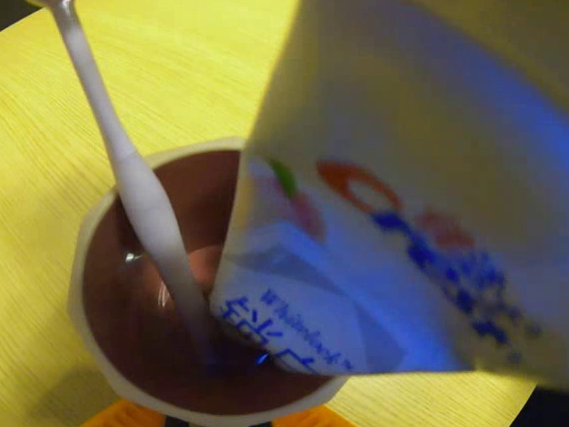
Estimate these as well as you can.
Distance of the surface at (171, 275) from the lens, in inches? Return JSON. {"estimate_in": 3.5}
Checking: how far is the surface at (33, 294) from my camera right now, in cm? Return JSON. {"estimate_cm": 14.7}
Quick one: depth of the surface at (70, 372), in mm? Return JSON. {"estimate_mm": 133}
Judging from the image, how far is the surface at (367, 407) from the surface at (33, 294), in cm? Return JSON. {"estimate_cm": 22.8}
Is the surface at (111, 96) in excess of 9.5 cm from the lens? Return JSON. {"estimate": true}
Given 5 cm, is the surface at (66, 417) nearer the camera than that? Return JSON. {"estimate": false}
